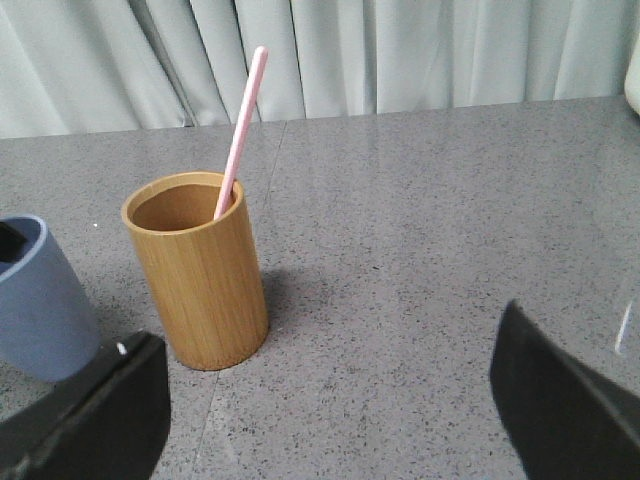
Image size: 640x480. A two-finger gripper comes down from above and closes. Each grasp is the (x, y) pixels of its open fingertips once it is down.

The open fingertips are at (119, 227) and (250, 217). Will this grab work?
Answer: Yes

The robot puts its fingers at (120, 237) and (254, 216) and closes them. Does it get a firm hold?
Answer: Yes

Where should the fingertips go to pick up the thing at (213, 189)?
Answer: [[121, 237], [254, 211]]

